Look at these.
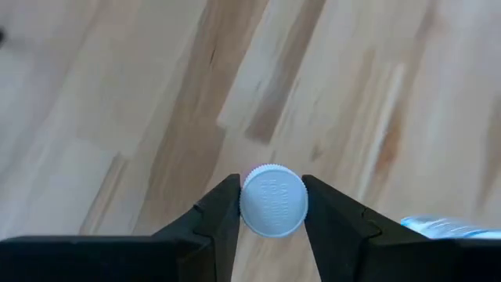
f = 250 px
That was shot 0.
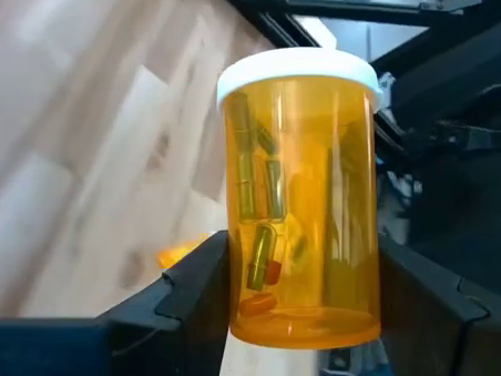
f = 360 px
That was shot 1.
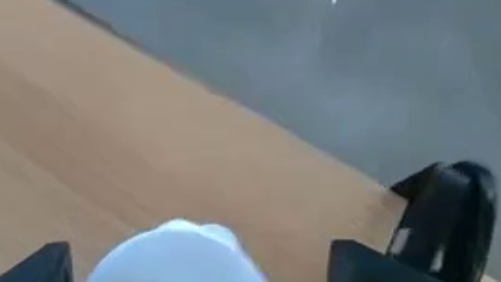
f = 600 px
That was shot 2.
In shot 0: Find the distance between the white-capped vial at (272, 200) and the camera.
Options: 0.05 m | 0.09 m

0.09 m

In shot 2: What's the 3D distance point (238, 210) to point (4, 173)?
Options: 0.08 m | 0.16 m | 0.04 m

0.08 m

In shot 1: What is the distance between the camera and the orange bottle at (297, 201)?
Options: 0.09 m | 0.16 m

0.09 m

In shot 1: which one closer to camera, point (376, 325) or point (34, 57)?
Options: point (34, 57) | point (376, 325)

point (376, 325)

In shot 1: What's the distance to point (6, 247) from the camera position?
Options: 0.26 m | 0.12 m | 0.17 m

0.26 m

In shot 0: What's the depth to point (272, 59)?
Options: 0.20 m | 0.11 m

0.20 m

